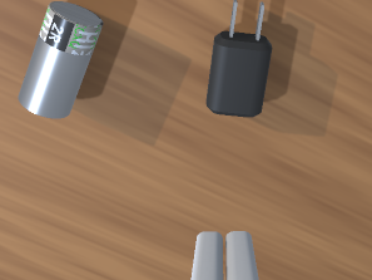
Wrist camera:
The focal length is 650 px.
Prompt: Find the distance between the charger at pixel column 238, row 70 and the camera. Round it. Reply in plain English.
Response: Roughly 12 inches.

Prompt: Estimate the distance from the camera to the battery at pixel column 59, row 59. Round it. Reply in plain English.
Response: Estimated at 12 inches.

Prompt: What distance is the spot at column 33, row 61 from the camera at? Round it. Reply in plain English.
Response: The spot at column 33, row 61 sits about 12 inches away.

